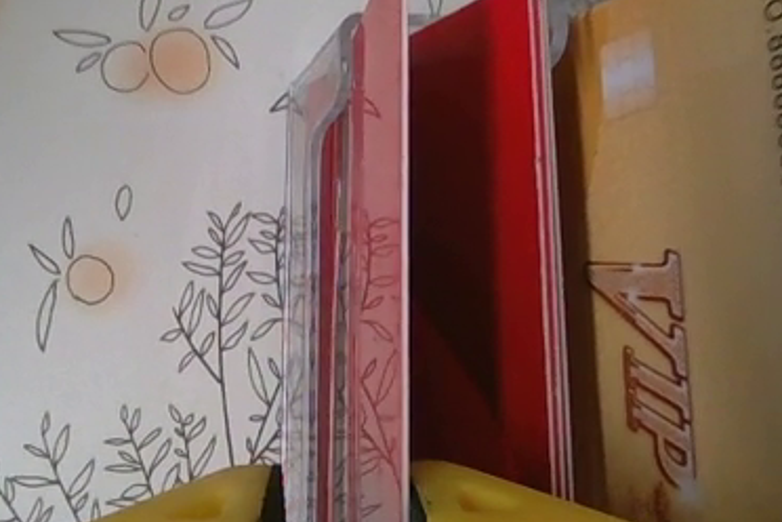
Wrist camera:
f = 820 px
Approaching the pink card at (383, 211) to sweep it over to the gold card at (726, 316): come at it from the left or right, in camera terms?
left
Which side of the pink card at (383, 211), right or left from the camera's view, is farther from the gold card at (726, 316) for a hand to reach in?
left
